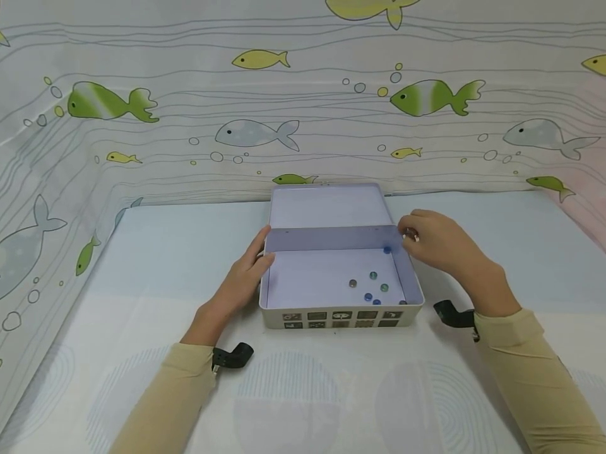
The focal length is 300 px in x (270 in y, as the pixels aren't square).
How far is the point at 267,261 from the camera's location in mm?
468

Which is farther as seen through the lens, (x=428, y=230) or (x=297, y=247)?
(x=297, y=247)

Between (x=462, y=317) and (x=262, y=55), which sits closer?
(x=462, y=317)

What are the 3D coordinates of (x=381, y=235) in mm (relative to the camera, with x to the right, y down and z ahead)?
(151, 17, 577)

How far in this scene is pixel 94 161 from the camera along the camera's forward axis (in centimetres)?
55.8

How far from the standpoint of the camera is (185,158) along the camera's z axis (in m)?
0.612

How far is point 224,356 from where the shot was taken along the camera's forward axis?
1.346 ft

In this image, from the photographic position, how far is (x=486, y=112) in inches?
23.24

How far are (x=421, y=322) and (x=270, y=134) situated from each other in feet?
1.538

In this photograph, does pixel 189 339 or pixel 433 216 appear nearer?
pixel 189 339

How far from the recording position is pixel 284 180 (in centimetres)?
68.1

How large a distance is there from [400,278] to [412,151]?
0.302 m

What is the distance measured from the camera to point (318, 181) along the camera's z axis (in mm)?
686

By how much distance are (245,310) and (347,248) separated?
22.8 centimetres

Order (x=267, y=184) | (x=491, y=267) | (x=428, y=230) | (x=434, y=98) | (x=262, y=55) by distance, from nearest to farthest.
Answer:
(x=491, y=267), (x=428, y=230), (x=262, y=55), (x=434, y=98), (x=267, y=184)

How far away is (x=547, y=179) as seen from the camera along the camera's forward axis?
2.265 ft

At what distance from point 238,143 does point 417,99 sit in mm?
351

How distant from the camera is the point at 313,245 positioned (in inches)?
22.55

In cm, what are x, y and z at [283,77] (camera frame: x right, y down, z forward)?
(-3.3, -28.4, 50.4)

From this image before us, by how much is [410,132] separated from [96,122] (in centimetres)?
59.5

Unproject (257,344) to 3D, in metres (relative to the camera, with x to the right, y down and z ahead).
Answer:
(-0.071, 0.204, 0.459)

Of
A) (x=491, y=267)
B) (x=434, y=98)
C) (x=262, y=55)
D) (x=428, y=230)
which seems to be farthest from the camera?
(x=434, y=98)

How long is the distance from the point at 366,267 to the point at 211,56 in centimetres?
47.4
